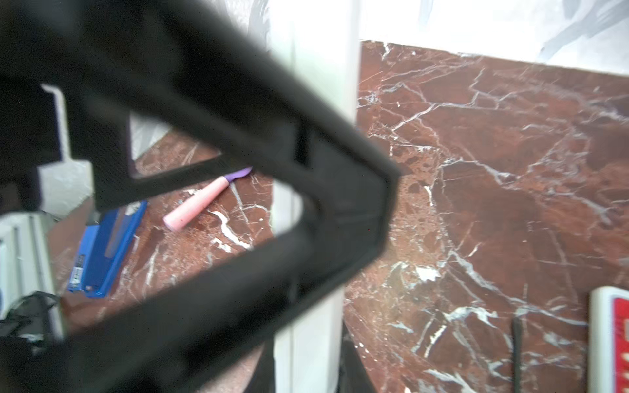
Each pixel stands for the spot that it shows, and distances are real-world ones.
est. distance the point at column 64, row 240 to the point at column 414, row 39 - 75.8 cm.
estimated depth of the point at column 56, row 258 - 37.0 cm.
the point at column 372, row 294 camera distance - 22.9 cm.
